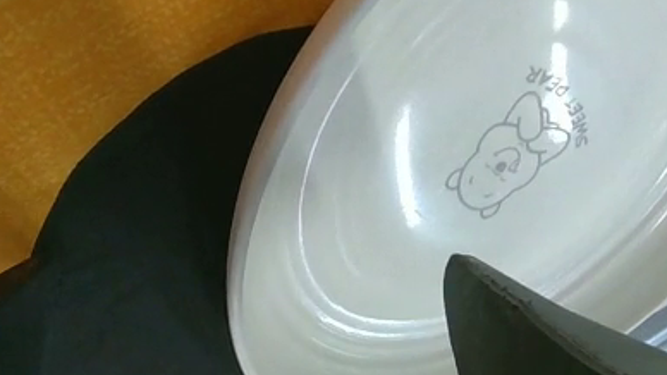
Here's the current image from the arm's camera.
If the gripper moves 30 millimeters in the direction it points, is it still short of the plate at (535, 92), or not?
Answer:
yep
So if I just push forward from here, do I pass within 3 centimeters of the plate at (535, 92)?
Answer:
nope
